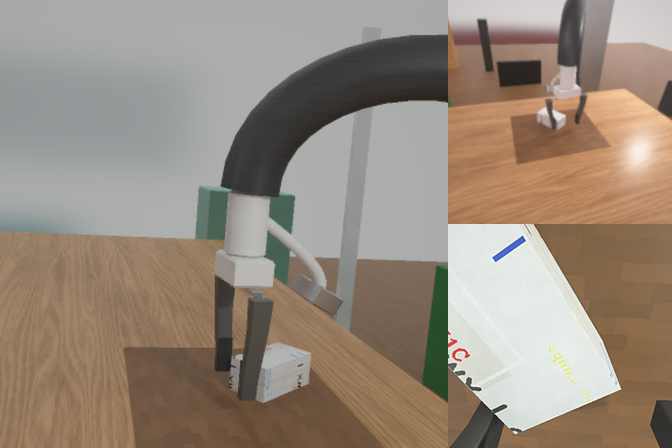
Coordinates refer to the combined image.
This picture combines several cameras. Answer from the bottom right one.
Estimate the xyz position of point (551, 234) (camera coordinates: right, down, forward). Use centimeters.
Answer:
(-0.4, -4.6, 10.2)

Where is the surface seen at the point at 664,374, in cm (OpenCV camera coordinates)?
(6.3, 2.3, 14.0)

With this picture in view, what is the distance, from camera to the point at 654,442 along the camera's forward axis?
16.9 cm

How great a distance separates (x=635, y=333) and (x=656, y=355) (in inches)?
0.79

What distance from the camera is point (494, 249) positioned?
0.214 ft

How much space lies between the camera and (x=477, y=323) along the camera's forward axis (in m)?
0.076

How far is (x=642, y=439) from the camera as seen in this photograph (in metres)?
0.167

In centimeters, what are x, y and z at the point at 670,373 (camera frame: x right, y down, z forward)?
(6.6, 2.2, 14.0)

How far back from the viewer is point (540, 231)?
0.333 feet

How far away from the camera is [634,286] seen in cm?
11.4

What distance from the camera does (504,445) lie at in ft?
0.555

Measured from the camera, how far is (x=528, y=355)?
0.271 ft

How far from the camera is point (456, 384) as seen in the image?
0.141 m
